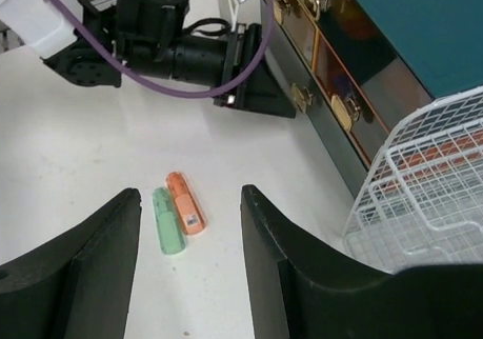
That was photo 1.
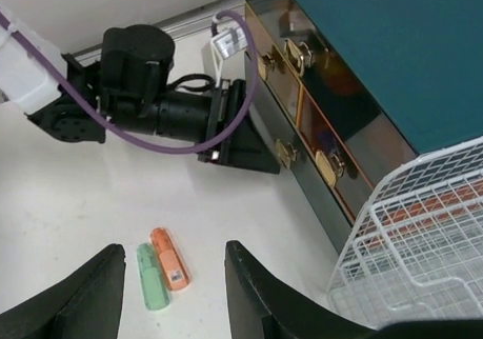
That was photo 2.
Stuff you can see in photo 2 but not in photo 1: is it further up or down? up
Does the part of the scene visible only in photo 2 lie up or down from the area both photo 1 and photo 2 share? up
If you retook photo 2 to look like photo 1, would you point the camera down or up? down
